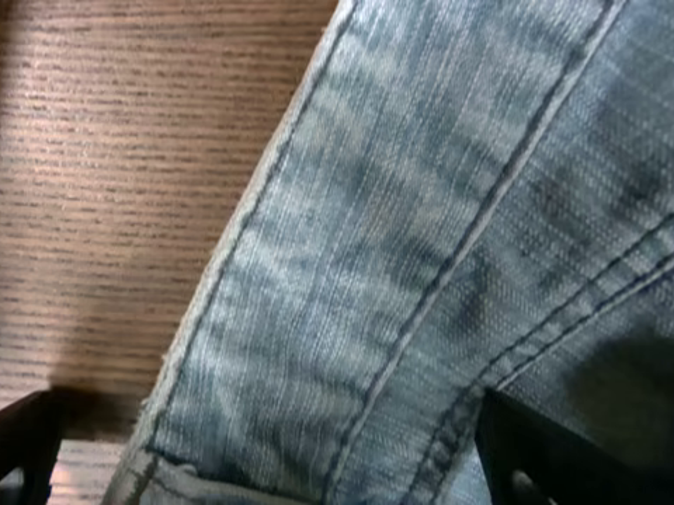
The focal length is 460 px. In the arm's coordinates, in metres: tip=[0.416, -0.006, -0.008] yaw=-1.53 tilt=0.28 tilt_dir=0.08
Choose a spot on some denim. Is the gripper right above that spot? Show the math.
Denim: at (469, 250)
Spot straight below the gripper: (267, 414)
Gap right in the picture ~ 0.038 m
Gap up in the picture ~ 0.037 m
Picture right, in the arm's axes = (cos(yaw), sin(yaw)) = (cos(-1.53), sin(-1.53)) = (0.041, -0.999)
Picture up, in the arm's axes = (-sin(yaw), cos(yaw)) = (0.999, 0.041)
Move = gap right * picture right + gap up * picture up = 0.038 * (0.041, -0.999) + 0.037 * (0.999, 0.041) = (0.039, -0.036) m
Target = tip + move = (0.416, -0.006) + (0.039, -0.036) = (0.455, -0.042) m
Length of the move = sqrt(0.039**2 + (-0.036)**2) = 0.053 m
Lined up (within 0.02 m)? 0.053 >= 0.02, so no
